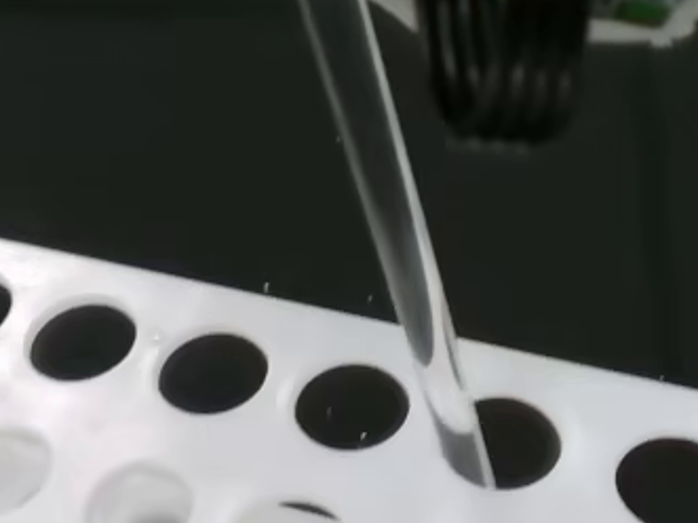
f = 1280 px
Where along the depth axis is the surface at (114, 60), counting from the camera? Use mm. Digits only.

464

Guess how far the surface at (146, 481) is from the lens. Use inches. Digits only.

9.3

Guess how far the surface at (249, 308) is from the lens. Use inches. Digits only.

10.1

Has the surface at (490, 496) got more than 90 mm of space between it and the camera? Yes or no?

Yes

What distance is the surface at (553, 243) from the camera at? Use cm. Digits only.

39.0

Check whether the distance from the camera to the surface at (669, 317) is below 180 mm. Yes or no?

No

